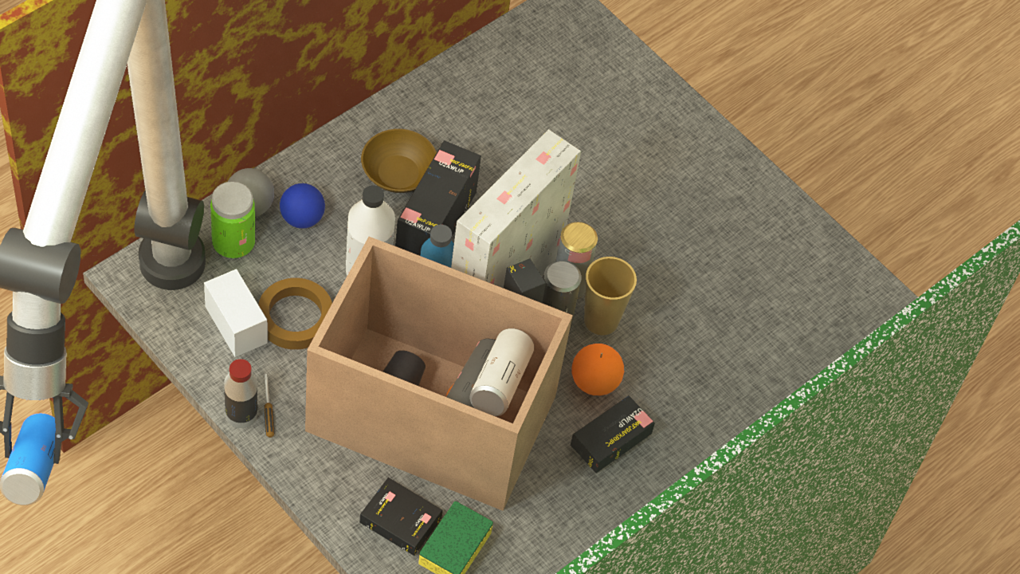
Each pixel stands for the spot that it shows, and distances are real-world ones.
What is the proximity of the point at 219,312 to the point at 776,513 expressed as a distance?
83.5cm

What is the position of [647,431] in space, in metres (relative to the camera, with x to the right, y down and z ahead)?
(0.194, 0.204, 3.141)

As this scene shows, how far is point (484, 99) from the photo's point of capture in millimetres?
3462

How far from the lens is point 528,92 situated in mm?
3476

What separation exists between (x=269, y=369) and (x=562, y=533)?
18.93 inches

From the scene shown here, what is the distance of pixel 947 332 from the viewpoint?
10.100 feet

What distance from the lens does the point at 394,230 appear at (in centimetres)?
317.6

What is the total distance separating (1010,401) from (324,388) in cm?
162.0

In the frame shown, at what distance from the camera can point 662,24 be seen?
452.6 cm

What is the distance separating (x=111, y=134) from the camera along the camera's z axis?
10.750 feet

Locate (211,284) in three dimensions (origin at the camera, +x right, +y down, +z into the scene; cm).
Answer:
(-42.3, -0.4, 315.7)

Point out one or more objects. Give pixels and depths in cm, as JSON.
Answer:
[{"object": "can", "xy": [502, 372], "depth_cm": 296.8}]

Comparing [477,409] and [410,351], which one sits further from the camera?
[410,351]

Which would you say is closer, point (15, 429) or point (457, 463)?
point (457, 463)

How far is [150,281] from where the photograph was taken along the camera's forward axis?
321.7cm

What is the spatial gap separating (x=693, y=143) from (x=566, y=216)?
0.333 m

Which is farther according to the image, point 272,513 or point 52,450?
point 272,513

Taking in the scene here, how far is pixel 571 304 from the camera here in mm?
3165
